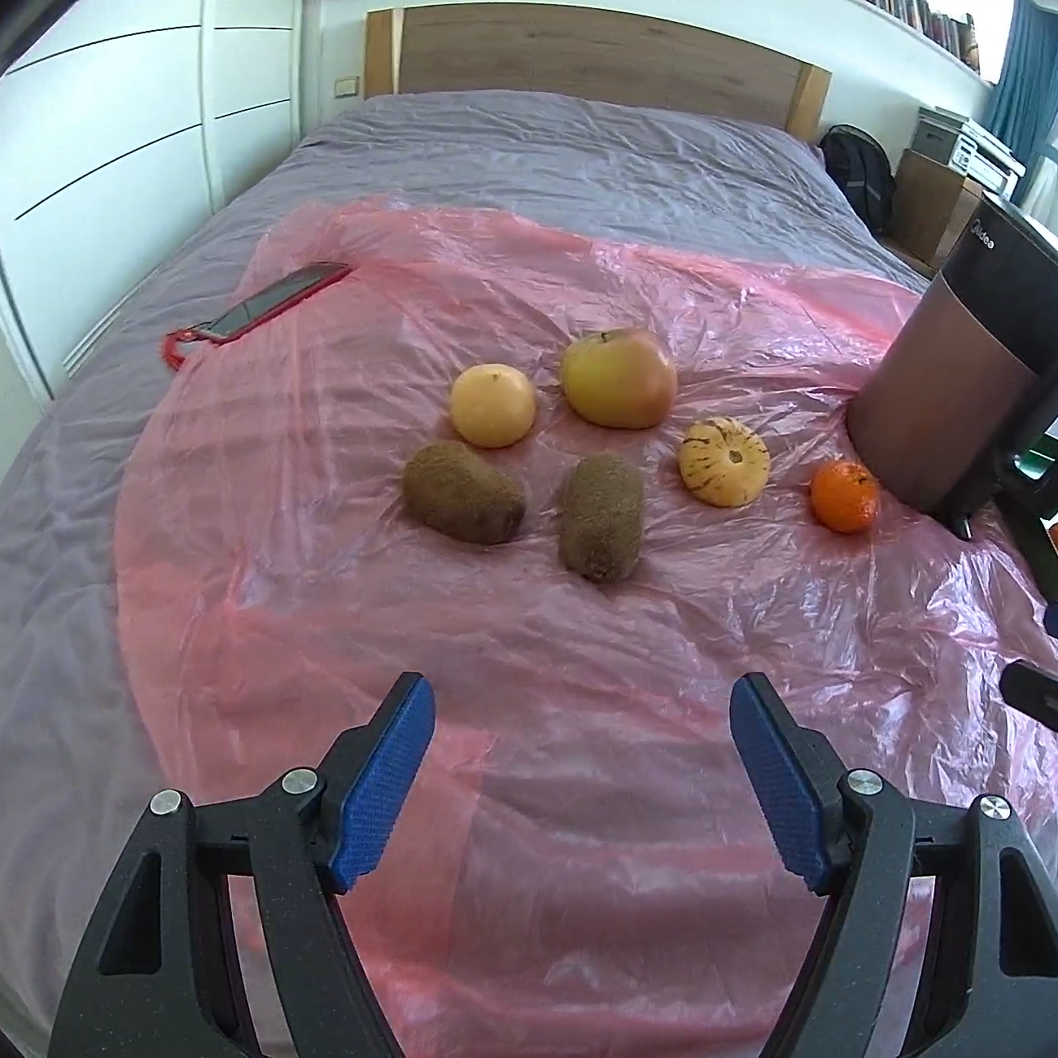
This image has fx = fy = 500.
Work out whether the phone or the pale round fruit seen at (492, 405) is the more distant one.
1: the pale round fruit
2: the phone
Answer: 2
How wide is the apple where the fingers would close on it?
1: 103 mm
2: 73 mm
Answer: 2
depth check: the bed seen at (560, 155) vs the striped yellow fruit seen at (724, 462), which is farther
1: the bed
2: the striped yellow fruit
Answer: 1
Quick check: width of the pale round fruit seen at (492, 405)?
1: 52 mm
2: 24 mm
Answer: 1
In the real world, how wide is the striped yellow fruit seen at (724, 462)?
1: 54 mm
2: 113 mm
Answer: 1
